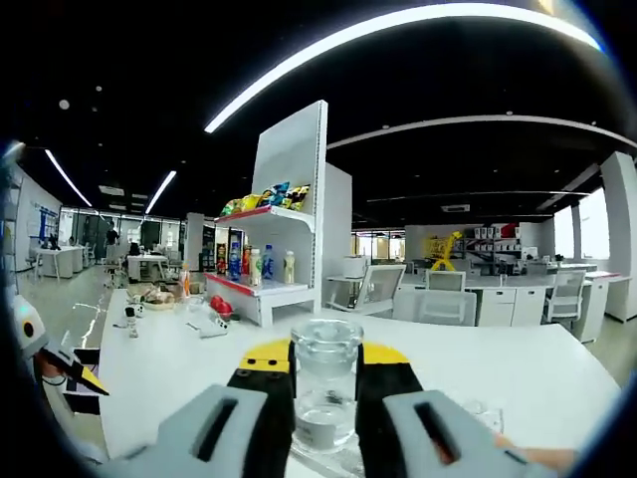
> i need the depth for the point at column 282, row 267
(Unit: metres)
approx. 1.225 metres
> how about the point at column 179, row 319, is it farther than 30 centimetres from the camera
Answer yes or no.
yes
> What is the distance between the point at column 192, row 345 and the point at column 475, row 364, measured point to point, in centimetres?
approx. 94.3 centimetres
